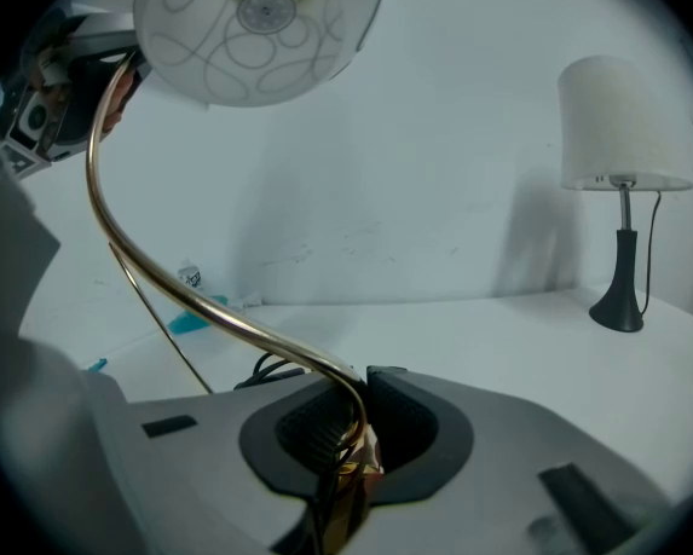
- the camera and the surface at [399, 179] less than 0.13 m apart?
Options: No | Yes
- No
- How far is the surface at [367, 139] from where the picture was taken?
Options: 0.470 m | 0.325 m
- 0.325 m
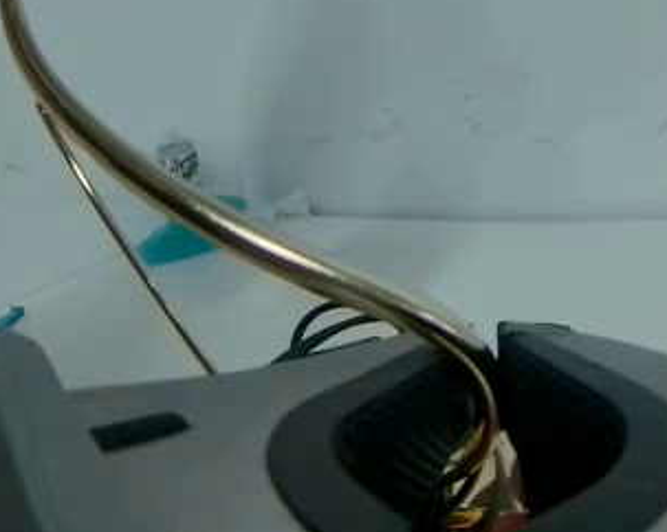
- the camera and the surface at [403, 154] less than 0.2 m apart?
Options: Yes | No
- No
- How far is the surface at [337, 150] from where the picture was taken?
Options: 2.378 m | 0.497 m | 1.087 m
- 0.497 m
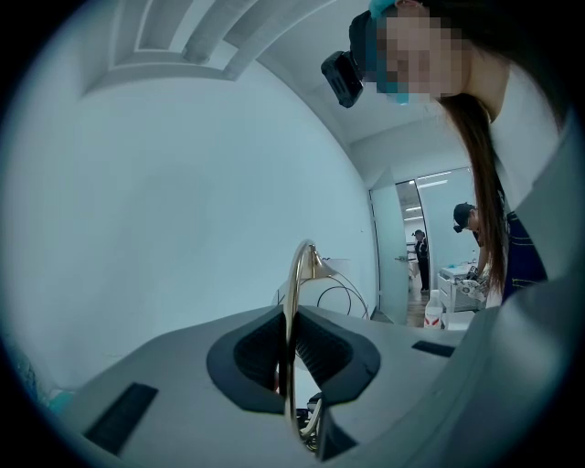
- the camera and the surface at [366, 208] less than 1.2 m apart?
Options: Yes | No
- No
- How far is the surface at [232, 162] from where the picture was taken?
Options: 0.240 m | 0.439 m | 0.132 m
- 0.439 m
